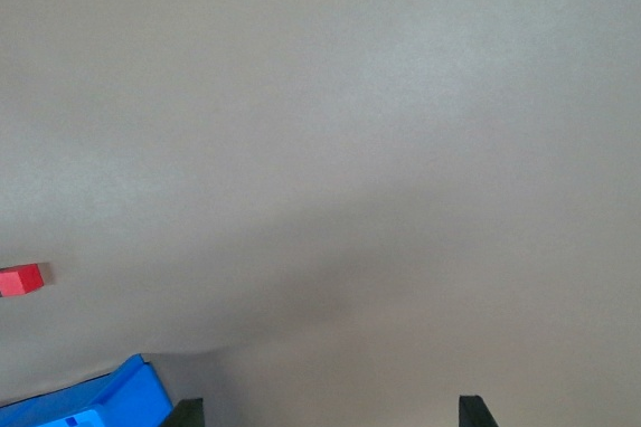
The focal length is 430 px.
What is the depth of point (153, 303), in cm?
63.8
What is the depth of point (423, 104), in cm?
54.7
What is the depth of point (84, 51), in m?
0.55
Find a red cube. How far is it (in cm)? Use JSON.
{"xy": [20, 278], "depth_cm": 59.0}
